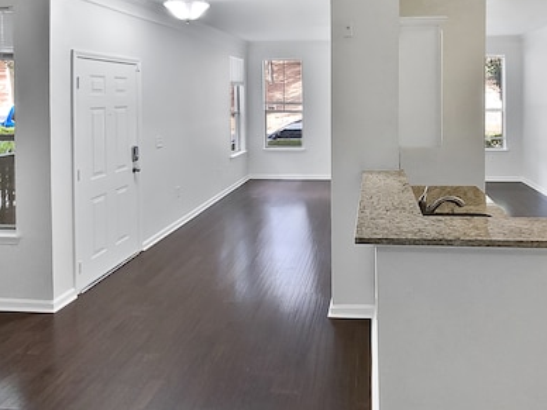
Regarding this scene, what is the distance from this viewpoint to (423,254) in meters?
2.18

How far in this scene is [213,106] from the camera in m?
8.90

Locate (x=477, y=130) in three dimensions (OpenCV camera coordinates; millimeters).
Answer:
(1881, -690, 5218)

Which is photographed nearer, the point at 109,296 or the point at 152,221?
the point at 109,296

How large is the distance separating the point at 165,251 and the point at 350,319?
2789mm

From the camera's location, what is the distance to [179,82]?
7370mm

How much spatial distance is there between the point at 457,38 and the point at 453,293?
364 centimetres

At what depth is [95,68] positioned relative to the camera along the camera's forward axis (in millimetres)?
5209

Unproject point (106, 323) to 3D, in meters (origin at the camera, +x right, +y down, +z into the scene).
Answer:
(-1.18, 0.84, 4.37)

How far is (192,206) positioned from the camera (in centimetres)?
809

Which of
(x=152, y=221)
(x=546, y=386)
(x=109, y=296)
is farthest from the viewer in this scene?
(x=152, y=221)

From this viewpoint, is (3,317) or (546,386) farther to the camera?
(3,317)

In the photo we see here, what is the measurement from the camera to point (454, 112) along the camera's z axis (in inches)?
205

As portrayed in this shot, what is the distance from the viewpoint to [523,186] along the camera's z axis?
968cm

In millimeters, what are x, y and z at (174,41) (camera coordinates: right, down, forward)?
(-1177, -1964, 7110)

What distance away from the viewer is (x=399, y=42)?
4300 mm

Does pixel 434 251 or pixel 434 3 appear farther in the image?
pixel 434 3

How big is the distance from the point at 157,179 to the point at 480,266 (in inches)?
200

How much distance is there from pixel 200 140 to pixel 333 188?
4.49 metres

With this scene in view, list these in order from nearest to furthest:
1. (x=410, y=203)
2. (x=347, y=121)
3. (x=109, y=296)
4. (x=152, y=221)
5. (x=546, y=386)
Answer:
(x=546, y=386), (x=410, y=203), (x=347, y=121), (x=109, y=296), (x=152, y=221)

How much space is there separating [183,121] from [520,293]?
5.98 m

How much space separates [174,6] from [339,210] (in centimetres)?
240

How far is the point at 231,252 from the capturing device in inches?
246
